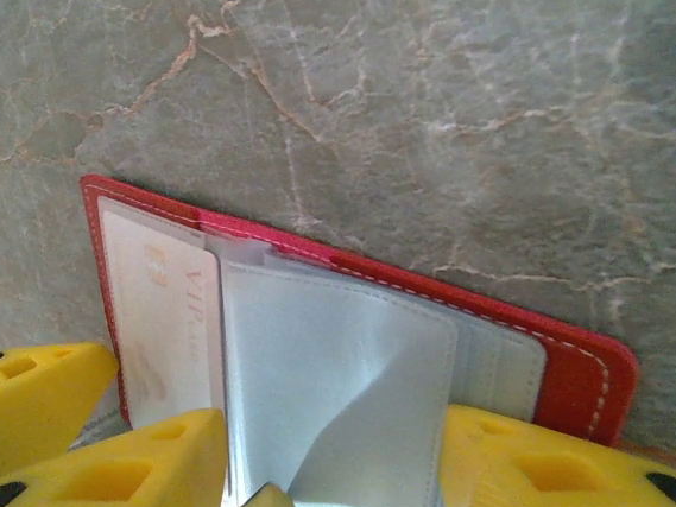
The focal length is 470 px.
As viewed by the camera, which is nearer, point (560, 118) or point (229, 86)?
point (560, 118)

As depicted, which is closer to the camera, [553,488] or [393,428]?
[553,488]

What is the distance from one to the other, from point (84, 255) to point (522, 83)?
0.557ft

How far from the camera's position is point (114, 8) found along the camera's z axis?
0.125 m

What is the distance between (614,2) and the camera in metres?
0.062

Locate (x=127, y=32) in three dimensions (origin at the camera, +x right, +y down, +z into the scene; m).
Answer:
(-0.058, -0.060, 0.124)

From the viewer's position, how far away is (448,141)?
8.1cm

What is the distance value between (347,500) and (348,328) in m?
0.047

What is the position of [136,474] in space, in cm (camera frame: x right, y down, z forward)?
(-3.1, 3.4, 7.1)

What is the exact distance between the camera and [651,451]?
7.6 cm

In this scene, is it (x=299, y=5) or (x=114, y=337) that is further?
(x=114, y=337)

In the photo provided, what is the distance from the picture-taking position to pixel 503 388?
3.40 inches

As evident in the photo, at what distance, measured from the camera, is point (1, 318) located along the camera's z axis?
0.894 ft

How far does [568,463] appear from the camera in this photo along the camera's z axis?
71 millimetres

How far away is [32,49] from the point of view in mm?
158

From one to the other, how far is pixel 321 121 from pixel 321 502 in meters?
0.095

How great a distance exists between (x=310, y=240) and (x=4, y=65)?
0.515ft

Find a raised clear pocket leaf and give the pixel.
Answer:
(335, 386)
